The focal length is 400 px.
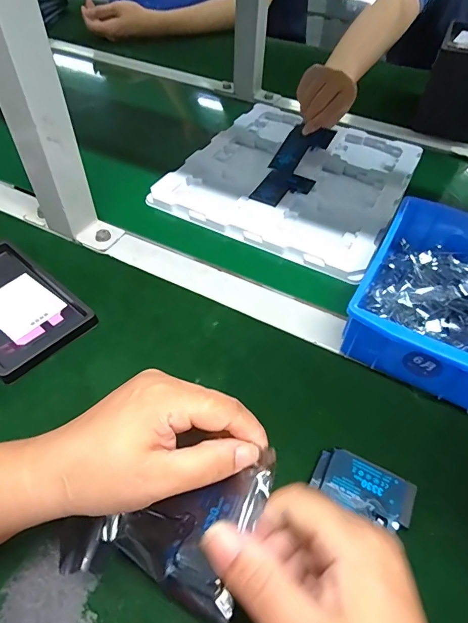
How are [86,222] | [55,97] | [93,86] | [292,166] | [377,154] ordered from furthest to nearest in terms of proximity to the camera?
[93,86]
[377,154]
[292,166]
[86,222]
[55,97]

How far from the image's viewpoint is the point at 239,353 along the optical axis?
35.6 cm

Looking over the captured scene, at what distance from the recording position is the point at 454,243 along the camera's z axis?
0.423 metres

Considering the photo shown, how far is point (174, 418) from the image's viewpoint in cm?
19.9

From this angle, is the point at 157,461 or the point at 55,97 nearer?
the point at 157,461

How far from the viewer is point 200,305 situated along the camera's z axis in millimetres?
390

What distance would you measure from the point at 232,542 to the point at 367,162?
0.582 metres

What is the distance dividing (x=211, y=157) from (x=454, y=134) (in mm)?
411

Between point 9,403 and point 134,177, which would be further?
point 134,177

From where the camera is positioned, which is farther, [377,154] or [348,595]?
[377,154]

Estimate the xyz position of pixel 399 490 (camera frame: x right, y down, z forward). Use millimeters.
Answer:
(115, 124, 275)

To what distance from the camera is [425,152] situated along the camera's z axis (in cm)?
60.7

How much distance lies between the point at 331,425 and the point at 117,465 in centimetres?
19.4

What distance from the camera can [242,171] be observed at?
0.568 metres

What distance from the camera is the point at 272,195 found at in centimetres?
50.5

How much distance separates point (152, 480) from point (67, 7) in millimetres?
1256

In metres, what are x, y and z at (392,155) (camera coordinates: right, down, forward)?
(0.242, -0.239, 0.606)

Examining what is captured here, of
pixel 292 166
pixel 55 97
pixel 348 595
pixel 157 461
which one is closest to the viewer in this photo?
pixel 348 595

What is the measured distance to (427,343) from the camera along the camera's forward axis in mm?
298

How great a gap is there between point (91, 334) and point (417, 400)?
29.1 centimetres

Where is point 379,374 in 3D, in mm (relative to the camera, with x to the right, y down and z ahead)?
(129, 56, 351)

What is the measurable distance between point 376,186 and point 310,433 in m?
0.376

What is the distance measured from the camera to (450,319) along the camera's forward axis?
0.363 meters
